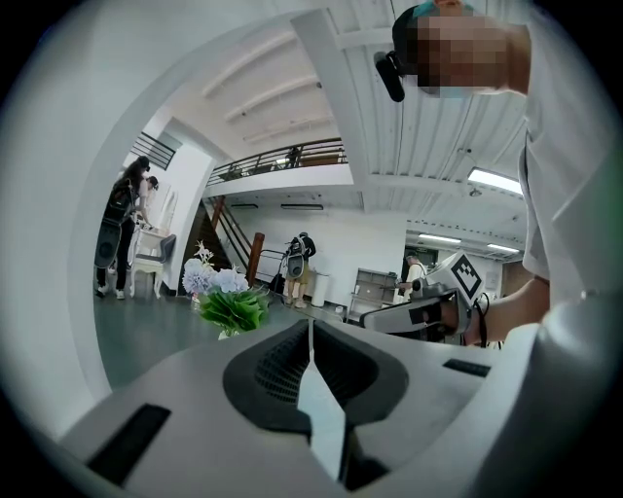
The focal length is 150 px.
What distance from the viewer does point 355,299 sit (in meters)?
3.063

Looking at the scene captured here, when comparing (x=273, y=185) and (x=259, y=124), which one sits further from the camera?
(x=259, y=124)

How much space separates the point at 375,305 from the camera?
288.9 cm

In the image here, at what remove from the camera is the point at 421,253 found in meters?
4.788

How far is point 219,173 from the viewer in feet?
14.850

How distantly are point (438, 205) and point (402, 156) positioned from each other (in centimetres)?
166.9

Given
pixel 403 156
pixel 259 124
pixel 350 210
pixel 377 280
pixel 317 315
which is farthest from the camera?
pixel 259 124

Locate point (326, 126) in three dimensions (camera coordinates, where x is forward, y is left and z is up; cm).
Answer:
(447.3, -57.0, 449.8)

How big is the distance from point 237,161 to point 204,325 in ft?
15.549

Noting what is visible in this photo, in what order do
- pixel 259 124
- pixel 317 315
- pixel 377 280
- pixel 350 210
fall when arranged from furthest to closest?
pixel 259 124 → pixel 350 210 → pixel 377 280 → pixel 317 315

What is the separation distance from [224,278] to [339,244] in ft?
10.894

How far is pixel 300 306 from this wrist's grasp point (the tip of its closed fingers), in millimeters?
2971

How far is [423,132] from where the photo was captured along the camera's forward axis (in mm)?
1218

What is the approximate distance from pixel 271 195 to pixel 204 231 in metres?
1.960

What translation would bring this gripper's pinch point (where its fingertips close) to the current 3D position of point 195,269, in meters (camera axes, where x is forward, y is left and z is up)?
(0.135, 0.235, 0.013)

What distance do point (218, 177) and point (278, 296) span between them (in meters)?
4.688

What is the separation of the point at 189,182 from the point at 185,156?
1.535 m

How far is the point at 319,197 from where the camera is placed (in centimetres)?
349.4

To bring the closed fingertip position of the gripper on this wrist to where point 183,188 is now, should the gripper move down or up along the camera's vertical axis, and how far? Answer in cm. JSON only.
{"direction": "up", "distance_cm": 106.5}

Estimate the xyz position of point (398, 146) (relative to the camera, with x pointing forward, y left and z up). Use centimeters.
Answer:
(156.4, -117.1, 138.1)

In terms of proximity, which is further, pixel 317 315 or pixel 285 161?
pixel 285 161

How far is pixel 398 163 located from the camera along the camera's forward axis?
72.98 inches

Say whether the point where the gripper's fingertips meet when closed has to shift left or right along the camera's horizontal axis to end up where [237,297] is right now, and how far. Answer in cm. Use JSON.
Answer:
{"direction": "left", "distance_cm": 15.6}

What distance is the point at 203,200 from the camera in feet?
14.086

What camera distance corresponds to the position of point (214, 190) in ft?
13.264

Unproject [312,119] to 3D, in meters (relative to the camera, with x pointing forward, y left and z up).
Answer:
(4.264, -0.069, 4.675)
